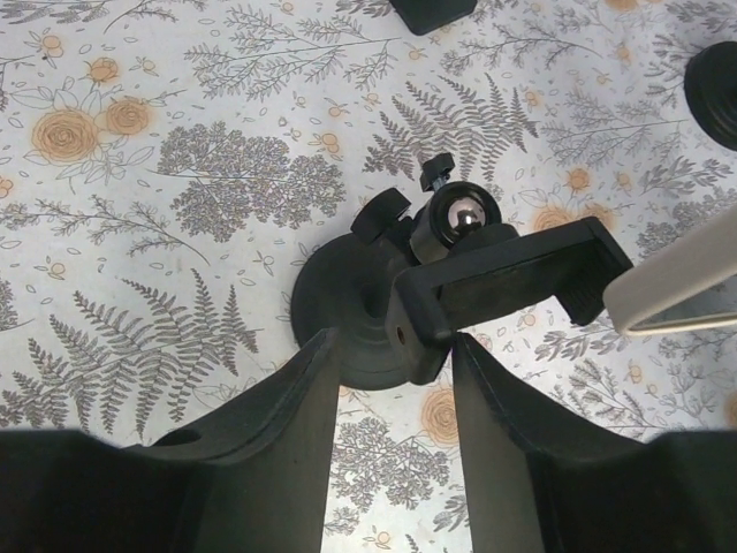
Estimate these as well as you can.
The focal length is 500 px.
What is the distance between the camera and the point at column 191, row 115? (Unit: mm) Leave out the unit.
368
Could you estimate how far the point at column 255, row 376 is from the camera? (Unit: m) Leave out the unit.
0.335
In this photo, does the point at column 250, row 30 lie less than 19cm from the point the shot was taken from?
nope
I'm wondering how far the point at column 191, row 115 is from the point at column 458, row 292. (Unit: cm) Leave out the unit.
29.8
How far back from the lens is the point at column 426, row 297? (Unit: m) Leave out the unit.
0.135
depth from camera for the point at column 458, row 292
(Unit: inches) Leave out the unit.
5.6
